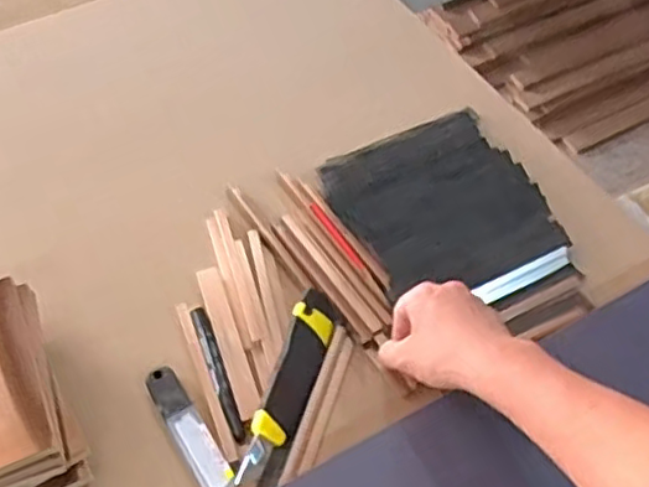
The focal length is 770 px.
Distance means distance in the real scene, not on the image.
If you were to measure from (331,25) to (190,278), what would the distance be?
1.195 feet

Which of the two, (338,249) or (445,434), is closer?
(445,434)

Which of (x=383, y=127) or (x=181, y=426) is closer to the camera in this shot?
(x=181, y=426)

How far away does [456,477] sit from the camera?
0.587m

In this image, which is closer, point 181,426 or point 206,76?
point 181,426

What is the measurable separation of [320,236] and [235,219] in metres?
0.088

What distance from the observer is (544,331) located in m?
0.729

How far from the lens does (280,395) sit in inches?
25.51

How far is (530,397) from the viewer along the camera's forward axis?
20.15 inches

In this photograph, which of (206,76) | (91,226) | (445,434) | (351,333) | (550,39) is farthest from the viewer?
(550,39)

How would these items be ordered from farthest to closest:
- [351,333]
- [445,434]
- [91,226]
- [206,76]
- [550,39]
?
1. [550,39]
2. [206,76]
3. [91,226]
4. [351,333]
5. [445,434]

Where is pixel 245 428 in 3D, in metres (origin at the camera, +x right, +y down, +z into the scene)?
(-0.065, 0.152, 0.639)

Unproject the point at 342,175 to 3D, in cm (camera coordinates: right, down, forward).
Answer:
(1.8, -6.9, 78.5)

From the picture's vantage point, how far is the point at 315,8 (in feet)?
3.047

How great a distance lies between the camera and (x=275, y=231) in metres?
0.765

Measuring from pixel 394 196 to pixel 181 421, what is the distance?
0.297 m

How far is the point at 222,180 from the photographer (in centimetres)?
82.3

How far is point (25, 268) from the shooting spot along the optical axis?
0.759 metres

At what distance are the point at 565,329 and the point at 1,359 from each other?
504mm

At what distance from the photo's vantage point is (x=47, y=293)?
718mm

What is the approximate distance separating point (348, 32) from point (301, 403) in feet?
1.500

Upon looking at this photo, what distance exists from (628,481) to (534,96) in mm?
1781

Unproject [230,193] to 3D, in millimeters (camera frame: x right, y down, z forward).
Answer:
(-97, -51, 804)
